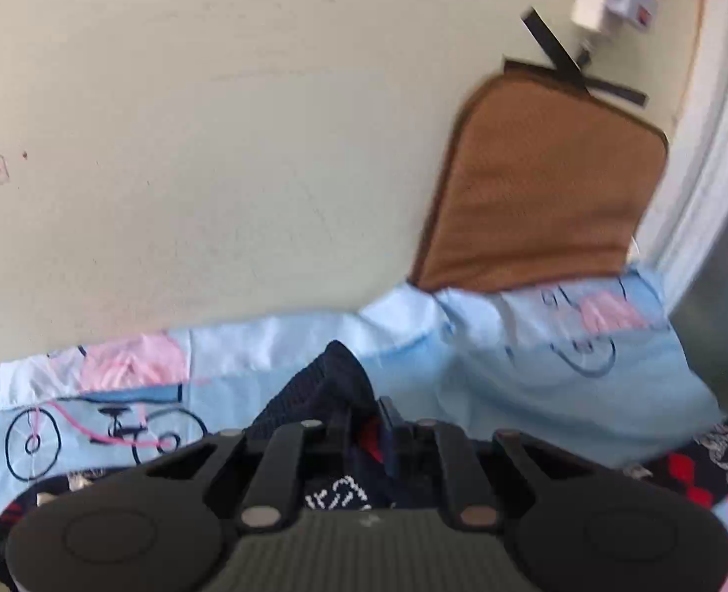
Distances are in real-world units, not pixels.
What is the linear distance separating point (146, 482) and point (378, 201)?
0.271 meters

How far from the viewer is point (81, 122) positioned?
18.2 centimetres

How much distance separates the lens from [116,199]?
228 millimetres

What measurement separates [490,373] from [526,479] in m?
0.235

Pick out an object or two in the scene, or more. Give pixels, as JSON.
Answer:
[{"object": "sweater", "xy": [321, 391]}]

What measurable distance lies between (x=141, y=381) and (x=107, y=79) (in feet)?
0.814

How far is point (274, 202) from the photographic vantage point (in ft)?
0.901

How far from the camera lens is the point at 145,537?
45 mm

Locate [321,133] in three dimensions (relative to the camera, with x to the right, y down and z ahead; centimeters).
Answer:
(-3.1, -11.8, 24.9)

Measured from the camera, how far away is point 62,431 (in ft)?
0.734

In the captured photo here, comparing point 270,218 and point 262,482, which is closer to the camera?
point 262,482

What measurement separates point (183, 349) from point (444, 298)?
0.798 ft

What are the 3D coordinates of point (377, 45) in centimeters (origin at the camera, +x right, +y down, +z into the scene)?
(0.9, -17.5, 21.5)

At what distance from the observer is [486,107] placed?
244 millimetres

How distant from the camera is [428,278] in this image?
0.341 metres

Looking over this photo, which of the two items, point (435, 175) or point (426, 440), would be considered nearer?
point (426, 440)

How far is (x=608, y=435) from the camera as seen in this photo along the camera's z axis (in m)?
0.242

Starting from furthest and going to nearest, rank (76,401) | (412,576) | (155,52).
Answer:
(76,401)
(155,52)
(412,576)
